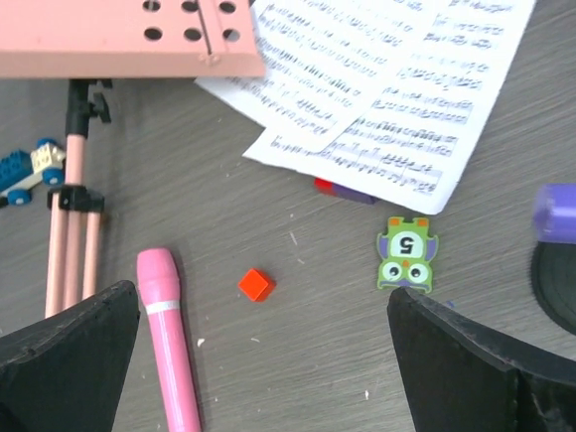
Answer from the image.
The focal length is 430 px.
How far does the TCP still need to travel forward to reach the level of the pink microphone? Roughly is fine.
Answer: about 0.18 metres
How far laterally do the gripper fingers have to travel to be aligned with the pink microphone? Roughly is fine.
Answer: 0.12 metres to the left
